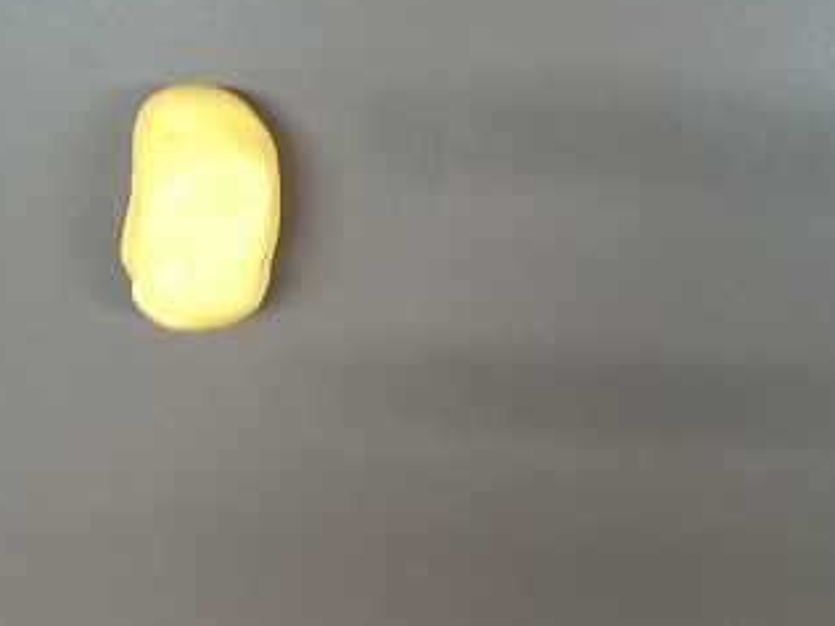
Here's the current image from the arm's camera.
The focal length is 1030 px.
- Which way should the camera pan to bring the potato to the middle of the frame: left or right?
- left
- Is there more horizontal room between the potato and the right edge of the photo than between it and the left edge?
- yes
